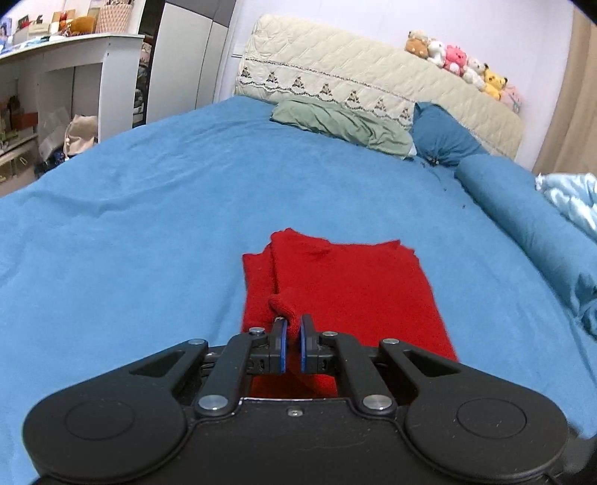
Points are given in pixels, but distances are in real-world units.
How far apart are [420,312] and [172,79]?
1.300 m

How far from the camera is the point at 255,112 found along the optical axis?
1071 mm

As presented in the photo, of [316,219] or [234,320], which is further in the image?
[316,219]

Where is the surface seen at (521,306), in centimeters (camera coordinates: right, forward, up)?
(43.9, 40.0, -8.8)

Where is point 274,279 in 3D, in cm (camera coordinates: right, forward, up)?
(-2.1, 29.4, -1.9)

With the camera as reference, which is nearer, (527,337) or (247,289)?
(247,289)

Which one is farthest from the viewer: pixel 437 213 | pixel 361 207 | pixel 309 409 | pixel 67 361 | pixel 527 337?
pixel 437 213

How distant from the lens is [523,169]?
84.5cm

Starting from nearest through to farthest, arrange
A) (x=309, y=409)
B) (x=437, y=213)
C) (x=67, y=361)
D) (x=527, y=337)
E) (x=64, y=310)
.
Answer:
(x=309, y=409)
(x=67, y=361)
(x=64, y=310)
(x=527, y=337)
(x=437, y=213)

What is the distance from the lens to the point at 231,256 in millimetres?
335

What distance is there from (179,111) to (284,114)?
559 millimetres

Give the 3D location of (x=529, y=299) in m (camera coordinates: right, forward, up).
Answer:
(0.492, 0.423, -0.079)

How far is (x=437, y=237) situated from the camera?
1.732ft

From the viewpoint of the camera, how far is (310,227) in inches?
17.04

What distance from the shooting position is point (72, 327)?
195 millimetres

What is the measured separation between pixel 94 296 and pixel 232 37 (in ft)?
5.742

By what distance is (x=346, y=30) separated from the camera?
1.156m

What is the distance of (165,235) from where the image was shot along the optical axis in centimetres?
33.1

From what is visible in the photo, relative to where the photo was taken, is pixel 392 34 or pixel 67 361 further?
pixel 392 34

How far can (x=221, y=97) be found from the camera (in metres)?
1.476

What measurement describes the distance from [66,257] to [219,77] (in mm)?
1636

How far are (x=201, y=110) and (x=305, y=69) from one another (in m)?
0.715

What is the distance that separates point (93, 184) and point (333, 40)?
4.744 feet
